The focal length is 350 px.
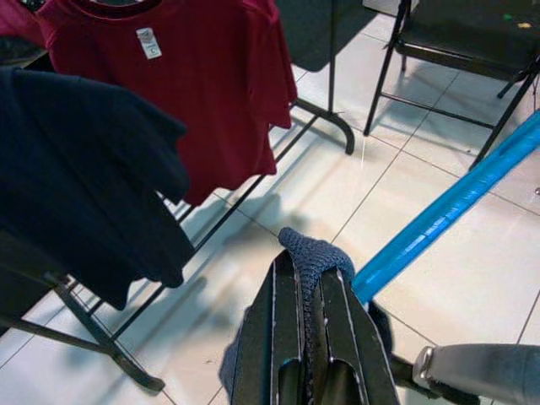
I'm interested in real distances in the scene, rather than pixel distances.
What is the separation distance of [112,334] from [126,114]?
784mm

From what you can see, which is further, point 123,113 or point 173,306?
point 173,306

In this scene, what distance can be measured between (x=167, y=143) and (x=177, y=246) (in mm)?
304

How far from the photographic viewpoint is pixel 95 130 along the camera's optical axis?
1.379ft

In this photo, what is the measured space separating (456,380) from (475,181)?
0.583 meters

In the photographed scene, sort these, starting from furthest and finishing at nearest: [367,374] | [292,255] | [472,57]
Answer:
[472,57], [292,255], [367,374]

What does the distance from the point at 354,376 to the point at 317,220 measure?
1.048 meters

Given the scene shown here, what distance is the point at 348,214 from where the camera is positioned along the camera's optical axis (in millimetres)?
1109

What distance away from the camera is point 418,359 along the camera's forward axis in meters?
0.684

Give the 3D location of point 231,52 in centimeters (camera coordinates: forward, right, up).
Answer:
(58.3, -6.6, 24.9)

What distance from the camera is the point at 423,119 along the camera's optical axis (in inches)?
49.85

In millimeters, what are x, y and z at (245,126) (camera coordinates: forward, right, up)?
(725, -53, 153)

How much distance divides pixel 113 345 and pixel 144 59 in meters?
0.725

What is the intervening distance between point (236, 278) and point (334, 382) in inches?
38.97

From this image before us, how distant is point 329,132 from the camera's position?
1.261 m

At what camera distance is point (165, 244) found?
0.676 m

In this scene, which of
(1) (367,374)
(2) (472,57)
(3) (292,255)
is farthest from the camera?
(2) (472,57)

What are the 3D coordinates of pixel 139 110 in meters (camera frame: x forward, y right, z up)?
(0.429, -0.163, 0.111)

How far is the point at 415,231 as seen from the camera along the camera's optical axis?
11.5 centimetres

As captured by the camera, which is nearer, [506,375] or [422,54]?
[506,375]

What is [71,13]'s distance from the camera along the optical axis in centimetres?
48.9

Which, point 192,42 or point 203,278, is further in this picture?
point 203,278

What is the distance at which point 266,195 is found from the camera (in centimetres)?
115.5
